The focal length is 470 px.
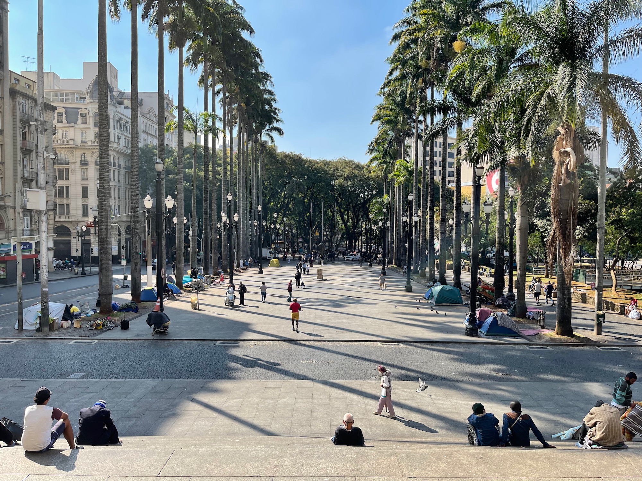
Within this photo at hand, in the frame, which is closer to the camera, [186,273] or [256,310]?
[256,310]

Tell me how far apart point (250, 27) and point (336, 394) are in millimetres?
36935

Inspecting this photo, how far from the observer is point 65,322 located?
65.7 feet

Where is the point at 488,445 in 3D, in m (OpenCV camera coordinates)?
(2.98, 3.67, 8.33)

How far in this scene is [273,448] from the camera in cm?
765

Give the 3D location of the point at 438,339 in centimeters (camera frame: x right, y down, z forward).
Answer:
(458, 386, 1817)

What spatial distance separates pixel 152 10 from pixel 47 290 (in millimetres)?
19027

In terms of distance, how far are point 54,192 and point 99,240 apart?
46010 millimetres

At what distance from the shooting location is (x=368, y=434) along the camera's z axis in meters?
9.47

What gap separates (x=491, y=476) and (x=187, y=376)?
902 cm

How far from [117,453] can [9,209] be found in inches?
1678

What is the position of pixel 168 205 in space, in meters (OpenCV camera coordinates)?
(-7.59, -1.74, 23.25)

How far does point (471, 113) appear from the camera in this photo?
2516 centimetres

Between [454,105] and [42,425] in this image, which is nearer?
[42,425]

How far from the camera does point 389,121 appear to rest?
2062 inches

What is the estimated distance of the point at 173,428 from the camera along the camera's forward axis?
378 inches

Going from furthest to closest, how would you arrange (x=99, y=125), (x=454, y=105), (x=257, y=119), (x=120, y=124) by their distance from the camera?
1. (x=120, y=124)
2. (x=257, y=119)
3. (x=454, y=105)
4. (x=99, y=125)

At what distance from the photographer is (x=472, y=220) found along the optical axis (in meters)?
25.9

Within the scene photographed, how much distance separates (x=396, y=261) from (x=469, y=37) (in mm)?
40764

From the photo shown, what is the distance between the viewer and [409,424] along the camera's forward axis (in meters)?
9.98

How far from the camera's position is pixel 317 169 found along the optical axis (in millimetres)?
74312

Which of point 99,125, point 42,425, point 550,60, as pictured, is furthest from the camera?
point 99,125

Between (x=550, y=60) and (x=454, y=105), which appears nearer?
(x=550, y=60)
